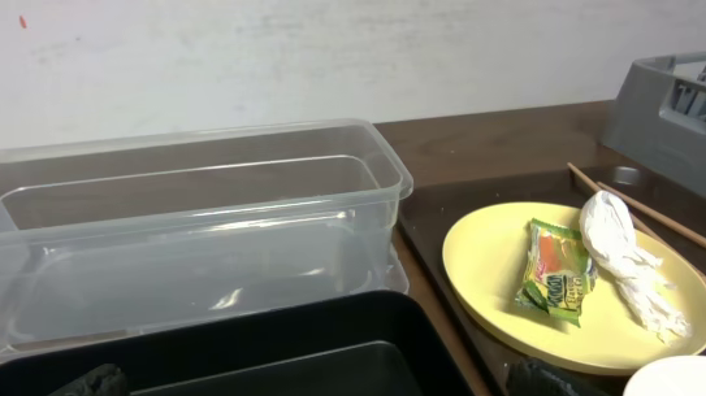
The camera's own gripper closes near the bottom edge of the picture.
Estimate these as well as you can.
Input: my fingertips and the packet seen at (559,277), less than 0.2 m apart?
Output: no
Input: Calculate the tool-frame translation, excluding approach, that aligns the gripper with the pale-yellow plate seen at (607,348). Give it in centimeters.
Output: right: 19.8 cm, down: 12.1 cm
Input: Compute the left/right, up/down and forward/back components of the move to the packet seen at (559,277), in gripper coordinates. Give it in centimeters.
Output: right: 18.6 cm, down: 9.8 cm, forward: 20.2 cm
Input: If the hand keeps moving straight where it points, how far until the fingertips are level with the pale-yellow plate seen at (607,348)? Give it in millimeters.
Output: 149 mm
